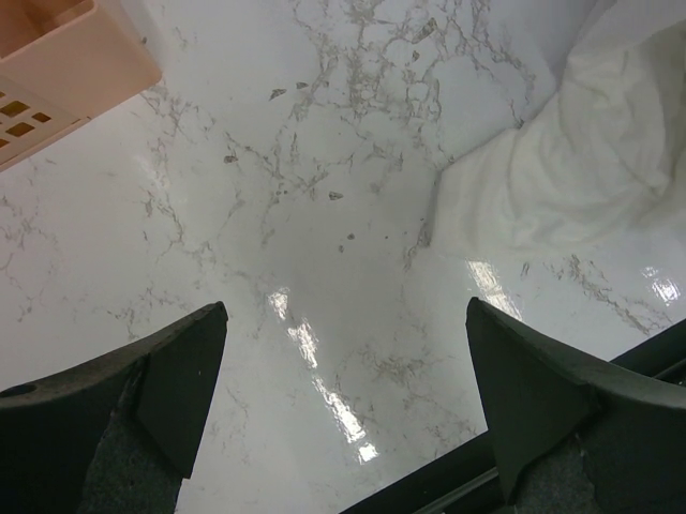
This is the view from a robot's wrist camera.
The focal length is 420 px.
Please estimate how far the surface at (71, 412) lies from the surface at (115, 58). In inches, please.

It's about 11.2 inches.

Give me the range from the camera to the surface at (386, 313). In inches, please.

Maybe 12.7 inches.

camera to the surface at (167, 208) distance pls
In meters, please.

0.320 meters from the camera.

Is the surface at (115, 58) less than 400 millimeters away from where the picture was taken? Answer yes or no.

yes

